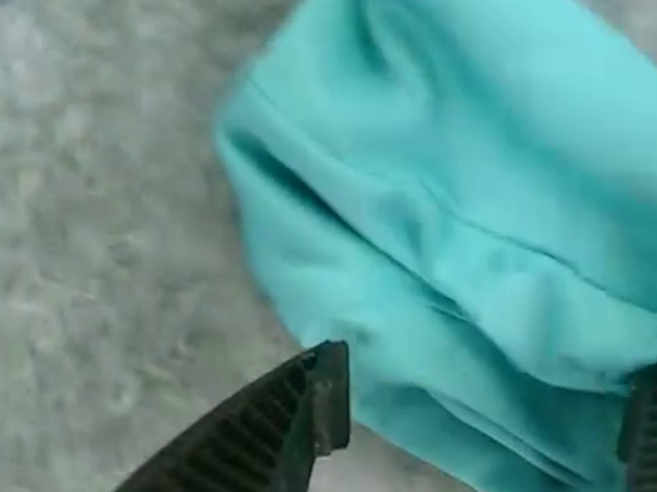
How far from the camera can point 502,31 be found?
0.371 feet

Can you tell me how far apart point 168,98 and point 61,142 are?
0.02m

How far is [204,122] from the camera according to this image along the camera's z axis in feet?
0.47

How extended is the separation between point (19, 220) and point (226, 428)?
69mm

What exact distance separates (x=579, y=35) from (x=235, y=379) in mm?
97

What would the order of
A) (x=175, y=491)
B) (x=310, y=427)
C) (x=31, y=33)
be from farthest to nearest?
(x=31, y=33)
(x=310, y=427)
(x=175, y=491)

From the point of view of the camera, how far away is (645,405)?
0.347 feet

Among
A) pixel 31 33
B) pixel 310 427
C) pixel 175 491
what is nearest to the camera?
pixel 175 491

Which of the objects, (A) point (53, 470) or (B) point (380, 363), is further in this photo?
(A) point (53, 470)

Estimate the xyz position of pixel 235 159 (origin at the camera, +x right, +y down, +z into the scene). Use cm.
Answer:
(-1.6, -1.5, 12.8)

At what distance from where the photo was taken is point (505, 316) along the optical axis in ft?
0.41

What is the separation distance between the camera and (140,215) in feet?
0.48

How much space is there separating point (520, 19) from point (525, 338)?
2.17 inches

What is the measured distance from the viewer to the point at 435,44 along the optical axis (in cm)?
11.9

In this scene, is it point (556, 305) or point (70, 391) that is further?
point (70, 391)

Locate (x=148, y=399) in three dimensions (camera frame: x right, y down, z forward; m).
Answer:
(-0.038, 0.033, 0.154)

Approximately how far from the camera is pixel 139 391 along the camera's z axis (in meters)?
0.15

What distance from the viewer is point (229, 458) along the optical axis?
0.10 m

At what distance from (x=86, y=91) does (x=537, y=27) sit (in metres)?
0.09

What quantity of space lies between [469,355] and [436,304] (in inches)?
0.47

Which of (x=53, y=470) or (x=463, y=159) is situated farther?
(x=53, y=470)

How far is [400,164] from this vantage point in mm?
125

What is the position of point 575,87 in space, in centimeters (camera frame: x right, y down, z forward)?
(4.0, -2.6, 11.2)
